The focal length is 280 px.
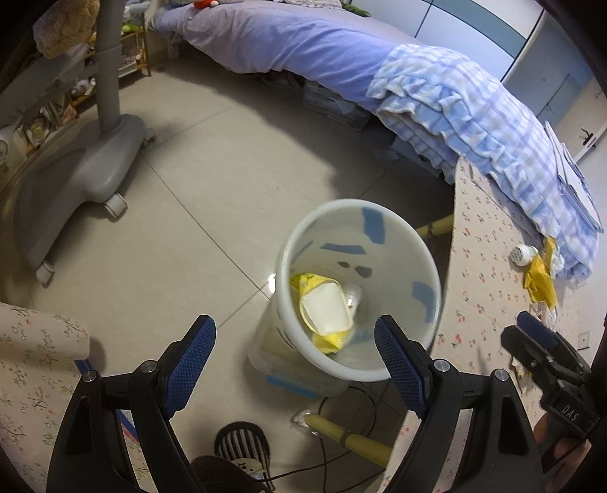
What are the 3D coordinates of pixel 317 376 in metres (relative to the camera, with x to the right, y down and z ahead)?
(0.034, 0.195, 0.344)

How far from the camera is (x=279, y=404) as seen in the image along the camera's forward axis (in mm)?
419

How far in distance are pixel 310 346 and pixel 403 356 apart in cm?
12.1

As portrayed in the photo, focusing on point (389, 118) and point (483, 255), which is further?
point (389, 118)

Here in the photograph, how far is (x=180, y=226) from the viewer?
0.529 meters

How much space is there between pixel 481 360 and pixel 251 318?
431mm

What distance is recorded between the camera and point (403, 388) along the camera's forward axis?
0.219 ft

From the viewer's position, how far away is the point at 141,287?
454mm

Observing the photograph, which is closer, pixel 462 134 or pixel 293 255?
pixel 293 255

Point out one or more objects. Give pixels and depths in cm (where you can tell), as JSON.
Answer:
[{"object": "yellow paper bowl", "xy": [325, 312], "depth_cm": 31.5}, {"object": "crumpled yellow wrapper", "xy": [541, 279]}, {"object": "white bin", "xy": [383, 228], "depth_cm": 27.3}]

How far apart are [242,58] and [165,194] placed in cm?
58.1

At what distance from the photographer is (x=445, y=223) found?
0.421 meters

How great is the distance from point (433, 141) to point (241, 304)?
56.4cm

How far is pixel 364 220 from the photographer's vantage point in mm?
272

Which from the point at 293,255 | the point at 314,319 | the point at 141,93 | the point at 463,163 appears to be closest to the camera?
the point at 293,255

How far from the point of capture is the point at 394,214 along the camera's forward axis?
255 mm

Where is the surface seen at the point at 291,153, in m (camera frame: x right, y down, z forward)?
(-0.016, -0.326, 0.688)
